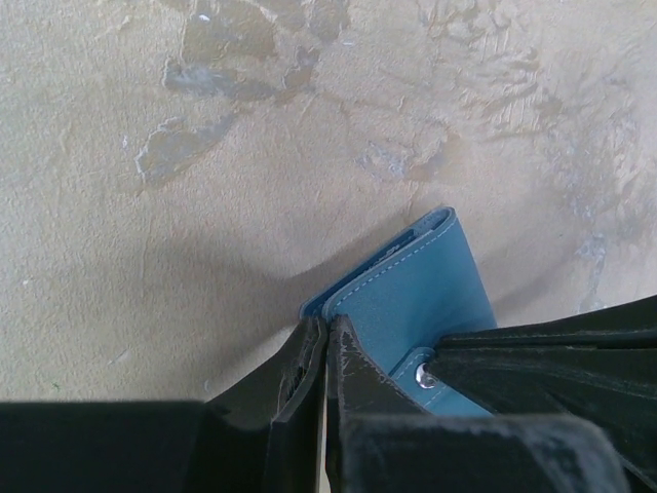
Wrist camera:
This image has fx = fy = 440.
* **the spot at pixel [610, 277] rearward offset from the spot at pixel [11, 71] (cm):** 15.1
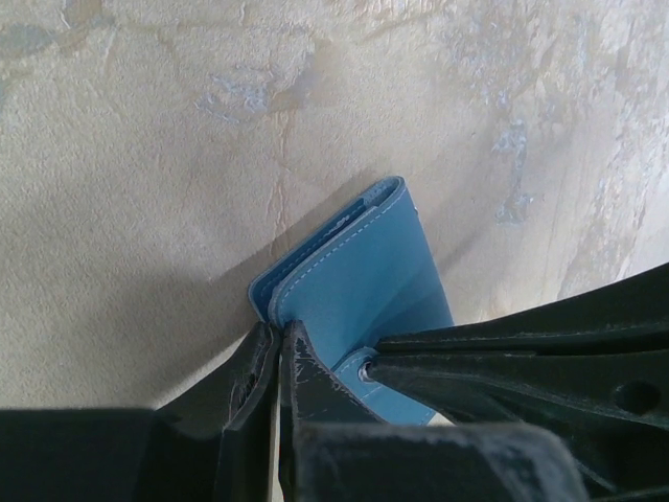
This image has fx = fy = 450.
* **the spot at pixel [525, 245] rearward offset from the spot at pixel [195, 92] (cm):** 14.3
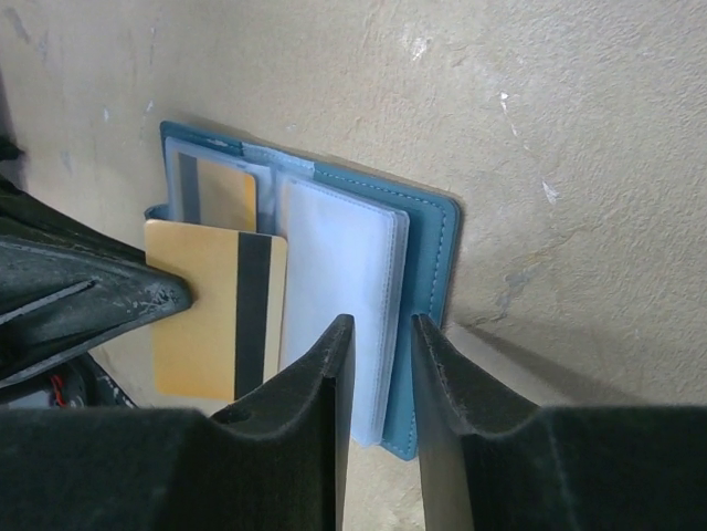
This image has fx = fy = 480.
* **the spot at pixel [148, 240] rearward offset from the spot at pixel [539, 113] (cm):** 7.0
